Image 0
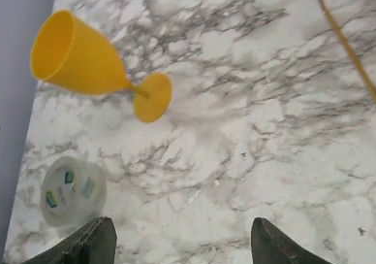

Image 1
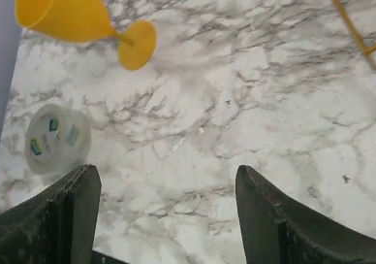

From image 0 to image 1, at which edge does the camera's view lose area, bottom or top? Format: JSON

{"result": "top"}

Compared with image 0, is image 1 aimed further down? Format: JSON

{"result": "yes"}

